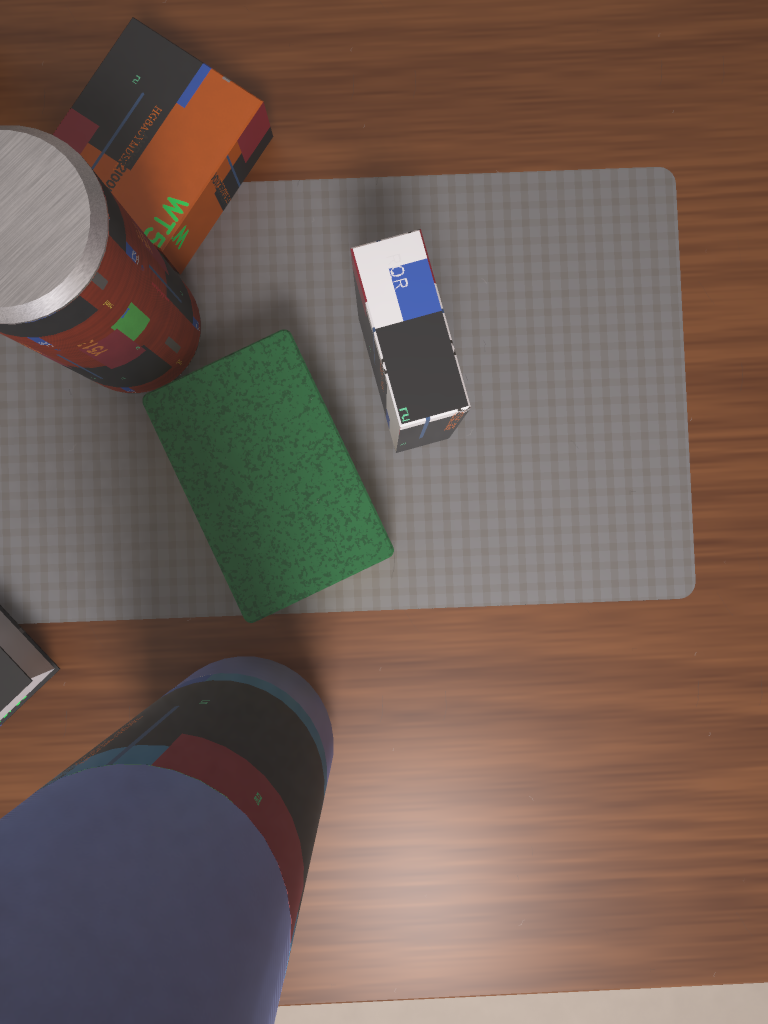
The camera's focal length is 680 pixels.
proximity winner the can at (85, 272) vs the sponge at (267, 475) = the can
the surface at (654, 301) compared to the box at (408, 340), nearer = the box at (408, 340)
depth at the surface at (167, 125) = 31 centimetres
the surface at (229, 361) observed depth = 30 centimetres
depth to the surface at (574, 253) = 34 centimetres
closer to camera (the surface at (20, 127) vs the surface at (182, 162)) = the surface at (20, 127)
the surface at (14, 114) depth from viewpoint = 34 centimetres
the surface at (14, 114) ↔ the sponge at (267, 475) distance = 23 centimetres
